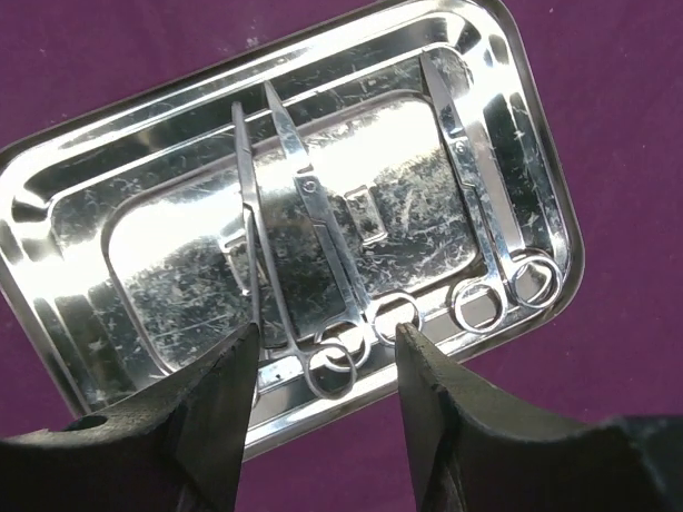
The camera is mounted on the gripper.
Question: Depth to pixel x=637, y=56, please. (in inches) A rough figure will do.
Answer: 8 in

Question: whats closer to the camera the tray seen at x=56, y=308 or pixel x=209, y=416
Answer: pixel x=209, y=416

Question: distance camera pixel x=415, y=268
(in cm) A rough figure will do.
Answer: 21 cm

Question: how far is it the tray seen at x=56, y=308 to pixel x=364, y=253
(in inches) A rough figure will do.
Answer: 5 in

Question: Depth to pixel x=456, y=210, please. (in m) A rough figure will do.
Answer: 0.21 m

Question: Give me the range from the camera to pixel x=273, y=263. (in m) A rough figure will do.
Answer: 0.20 m

